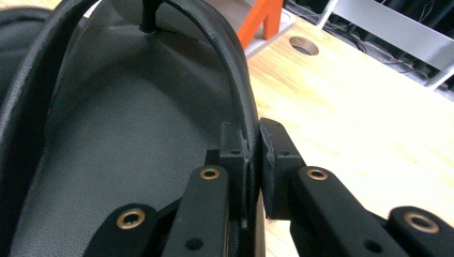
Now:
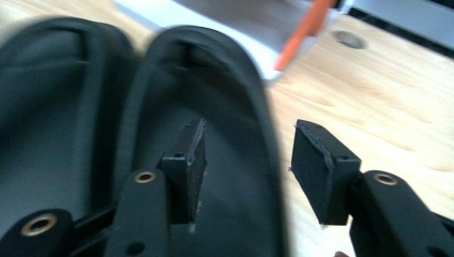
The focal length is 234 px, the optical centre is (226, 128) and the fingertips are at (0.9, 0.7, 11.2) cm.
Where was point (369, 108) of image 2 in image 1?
[307, 113]
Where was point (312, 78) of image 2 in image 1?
[256, 81]
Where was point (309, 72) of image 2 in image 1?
[255, 74]
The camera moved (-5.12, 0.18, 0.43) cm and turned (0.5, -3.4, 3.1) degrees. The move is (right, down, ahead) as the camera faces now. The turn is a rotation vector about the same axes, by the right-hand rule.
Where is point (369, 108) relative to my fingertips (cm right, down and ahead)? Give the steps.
Same point in image 1: (307, 113)
Lens distortion: small
Corrected for the turn = (307, 113) rotated by (-0.5, 3.4, -3.1) degrees = (322, 110)
Parallax in x = 322 - 369 = -47 px
Pixels from centre = 322 - 226 = 96 px
Depth = (focal length * move right - pixels from centre * move ahead) / parallax = (234 * (-5.12) - 96 * 0.43) / (-47) = (-1198.08 - 41.28) / (-47) = -1239.36 / (-47) = 26.4 cm
Right of the camera ~ 16.3 cm
Down from the camera ~ -2.2 cm
Offset = (right, down, depth) - fingertips = (16.3, -2.2, 26.4) - (0.9, 0.7, 11.2) = (15.4, -2.9, 15.2) cm
Would closing now pinch that exact spot? no
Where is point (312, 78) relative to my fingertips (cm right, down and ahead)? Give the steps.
Same point in image 1: (256, 81)
Lens distortion: small
Corrected for the turn = (256, 81) rotated by (-0.5, 3.4, -3.1) degrees = (268, 81)
Parallax in x = 268 - 312 = -44 px
Pixels from centre = 268 - 226 = 42 px
Depth = (focal length * move right - pixels from centre * move ahead) / parallax = (234 * (-5.12) - 42 * 0.43) / (-44) = (-1198.08 - 18.06) / (-44) = -1216.14 / (-44) = 27.6 cm
Right of the camera = (x - centre x) * depth / focal length = (312 - 226) * 27.6 / 234 = 10.1 cm
Down from the camera = (y - centre y) * depth / focal length = (78 - 128) * 27.6 / 234 = -5.9 cm
Offset = (right, down, depth) - fingertips = (10.1, -5.9, 27.6) - (0.9, 0.7, 11.2) = (9.2, -6.6, 16.4) cm
Would closing now pinch that exact spot? no
